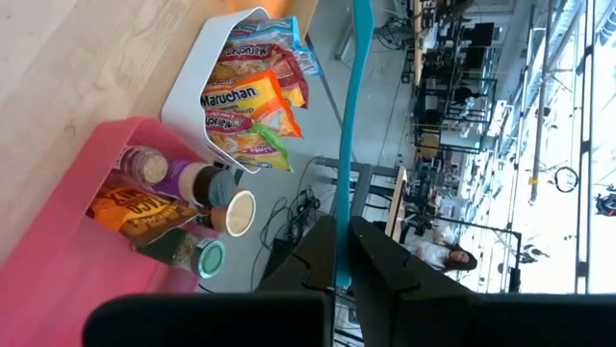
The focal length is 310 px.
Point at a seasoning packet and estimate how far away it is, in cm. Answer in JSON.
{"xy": [246, 59], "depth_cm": 39.1}
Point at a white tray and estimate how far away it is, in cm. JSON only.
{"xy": [183, 110], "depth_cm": 36.7}
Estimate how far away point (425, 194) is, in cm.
320.0
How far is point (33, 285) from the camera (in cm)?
24.6
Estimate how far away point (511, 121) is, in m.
4.305
